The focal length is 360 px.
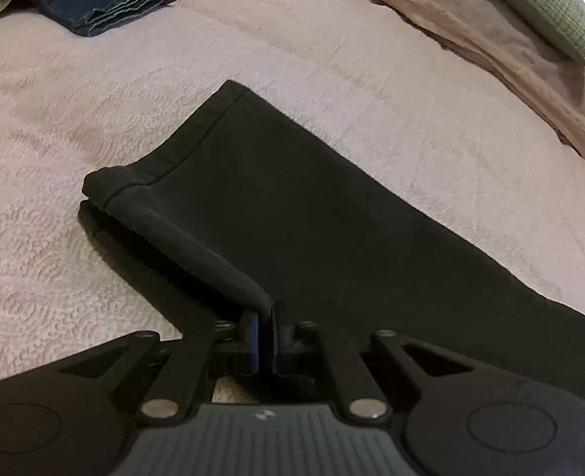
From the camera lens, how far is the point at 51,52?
0.784 ft

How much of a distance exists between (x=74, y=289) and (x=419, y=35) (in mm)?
670

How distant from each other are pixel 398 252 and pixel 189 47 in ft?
0.908

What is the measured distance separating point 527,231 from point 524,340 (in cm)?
16.3

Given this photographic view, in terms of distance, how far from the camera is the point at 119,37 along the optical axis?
28.4 cm

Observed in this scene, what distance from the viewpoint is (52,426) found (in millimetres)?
47

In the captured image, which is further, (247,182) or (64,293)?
(247,182)

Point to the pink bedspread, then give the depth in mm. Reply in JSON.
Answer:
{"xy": [13, 132], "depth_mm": 180}

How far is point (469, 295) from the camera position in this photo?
205 millimetres

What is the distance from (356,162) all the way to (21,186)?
0.792 ft

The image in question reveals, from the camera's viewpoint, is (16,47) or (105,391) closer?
(105,391)

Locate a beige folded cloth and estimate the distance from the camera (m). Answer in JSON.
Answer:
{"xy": [487, 39], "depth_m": 0.527}

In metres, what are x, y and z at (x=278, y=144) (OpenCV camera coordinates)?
(-0.009, -0.059, 0.220)

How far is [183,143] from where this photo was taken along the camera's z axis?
0.675ft

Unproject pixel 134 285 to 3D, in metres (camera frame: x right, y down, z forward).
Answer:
(-0.073, 0.023, 0.151)

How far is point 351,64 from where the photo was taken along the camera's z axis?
15.25 inches

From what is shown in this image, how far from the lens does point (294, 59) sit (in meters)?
0.350

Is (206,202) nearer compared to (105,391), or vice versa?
(105,391)

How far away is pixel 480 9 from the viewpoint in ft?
1.690
